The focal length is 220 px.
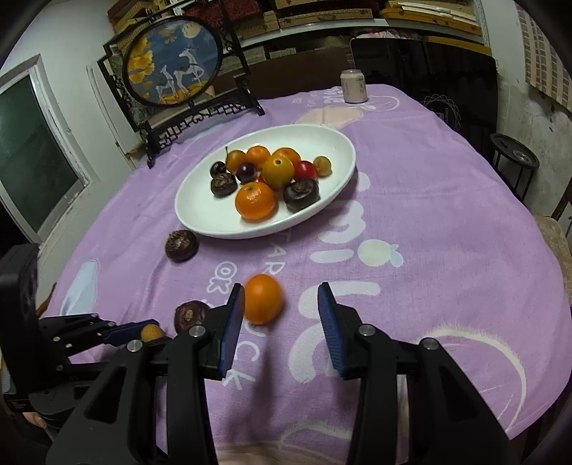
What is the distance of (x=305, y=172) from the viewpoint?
252 millimetres

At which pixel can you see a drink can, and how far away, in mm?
(354,86), 446 mm

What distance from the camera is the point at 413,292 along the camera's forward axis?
0.494 ft

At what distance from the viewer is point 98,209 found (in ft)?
3.42

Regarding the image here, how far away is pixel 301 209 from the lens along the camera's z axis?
0.24 meters

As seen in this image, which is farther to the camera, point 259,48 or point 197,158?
point 259,48

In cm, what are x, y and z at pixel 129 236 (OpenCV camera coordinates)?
(-27.2, 0.5, 32.1)

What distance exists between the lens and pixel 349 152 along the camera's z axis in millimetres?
259

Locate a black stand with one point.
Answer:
[174, 64]

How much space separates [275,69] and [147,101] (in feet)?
2.75

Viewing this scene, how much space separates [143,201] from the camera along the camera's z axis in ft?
1.28

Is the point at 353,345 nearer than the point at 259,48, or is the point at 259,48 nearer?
the point at 353,345

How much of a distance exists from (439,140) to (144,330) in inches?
18.47

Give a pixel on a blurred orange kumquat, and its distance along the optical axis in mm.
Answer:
[263, 299], 157 mm

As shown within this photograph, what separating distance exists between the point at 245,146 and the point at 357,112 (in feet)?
0.86

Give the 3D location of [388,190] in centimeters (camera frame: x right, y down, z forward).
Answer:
(12.2, -5.0, 23.5)

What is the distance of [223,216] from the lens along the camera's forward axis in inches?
10.74

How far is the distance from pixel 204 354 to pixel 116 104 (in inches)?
70.71

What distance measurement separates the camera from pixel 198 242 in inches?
10.34

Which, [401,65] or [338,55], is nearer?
[338,55]

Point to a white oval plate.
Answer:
[200, 215]
